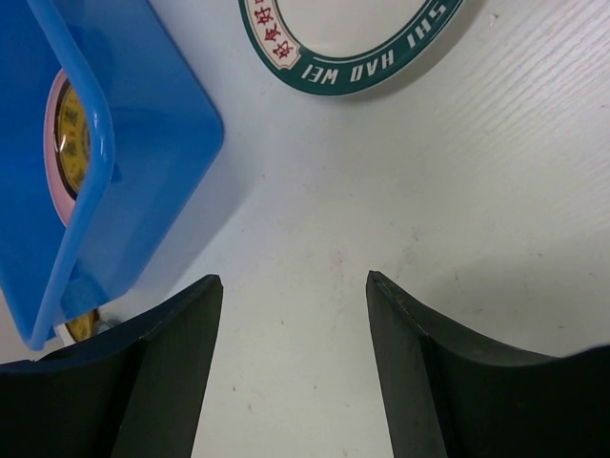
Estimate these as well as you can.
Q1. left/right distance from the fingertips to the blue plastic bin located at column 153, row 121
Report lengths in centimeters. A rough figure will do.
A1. The side offset from the fingertips to the blue plastic bin located at column 153, row 121 works out to 10 cm left.

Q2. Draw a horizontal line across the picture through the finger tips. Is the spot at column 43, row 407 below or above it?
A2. In the picture, the spot at column 43, row 407 is below the finger tips.

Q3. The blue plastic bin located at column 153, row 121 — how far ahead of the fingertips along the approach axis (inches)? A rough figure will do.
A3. Counting only the direction the gripper points, the blue plastic bin located at column 153, row 121 is ahead of the jaw tips by 6 in.

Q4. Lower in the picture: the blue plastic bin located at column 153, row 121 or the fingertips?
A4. In the picture, the fingertips appear lower than the blue plastic bin located at column 153, row 121.

